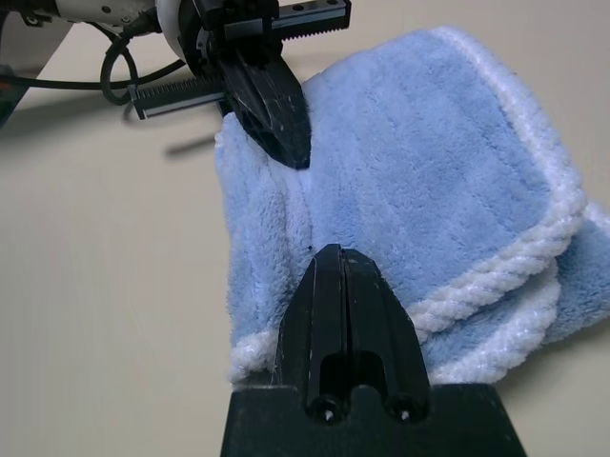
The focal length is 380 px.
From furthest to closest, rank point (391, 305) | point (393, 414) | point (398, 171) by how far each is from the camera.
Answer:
point (398, 171), point (391, 305), point (393, 414)

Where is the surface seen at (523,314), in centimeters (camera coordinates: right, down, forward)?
(6.3, 2.4, 10.5)

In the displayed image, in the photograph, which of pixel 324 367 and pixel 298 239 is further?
pixel 298 239

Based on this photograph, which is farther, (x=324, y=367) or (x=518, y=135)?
(x=518, y=135)

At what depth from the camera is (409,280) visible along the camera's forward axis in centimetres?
11.6

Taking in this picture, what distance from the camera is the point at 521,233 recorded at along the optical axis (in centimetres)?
10.4

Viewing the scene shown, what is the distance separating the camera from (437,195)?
122mm

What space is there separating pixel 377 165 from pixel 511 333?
7.0 cm

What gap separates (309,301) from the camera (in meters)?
0.093

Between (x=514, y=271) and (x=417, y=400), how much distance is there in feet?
0.180

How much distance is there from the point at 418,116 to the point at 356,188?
0.034 meters

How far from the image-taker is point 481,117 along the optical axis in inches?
4.77

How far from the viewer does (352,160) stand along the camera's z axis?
0.147 metres

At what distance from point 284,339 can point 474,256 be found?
0.061m

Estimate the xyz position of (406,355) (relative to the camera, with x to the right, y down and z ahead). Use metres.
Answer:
(0.022, 0.026, 0.077)

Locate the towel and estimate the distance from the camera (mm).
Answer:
[419, 190], 126 mm

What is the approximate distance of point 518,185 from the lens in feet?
0.356

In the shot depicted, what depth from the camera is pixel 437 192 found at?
4.82 inches
